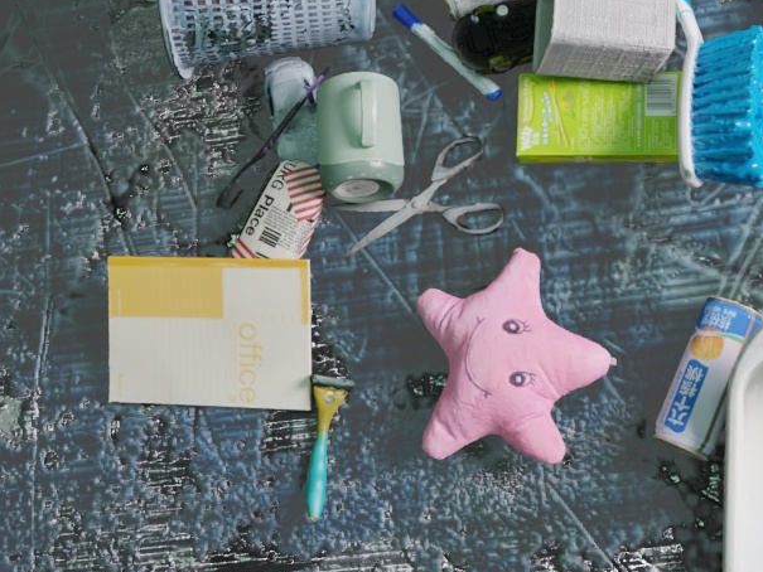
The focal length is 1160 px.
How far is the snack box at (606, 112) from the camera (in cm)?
110.7
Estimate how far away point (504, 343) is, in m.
0.997
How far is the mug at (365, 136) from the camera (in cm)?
110.2
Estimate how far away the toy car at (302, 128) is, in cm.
116.9
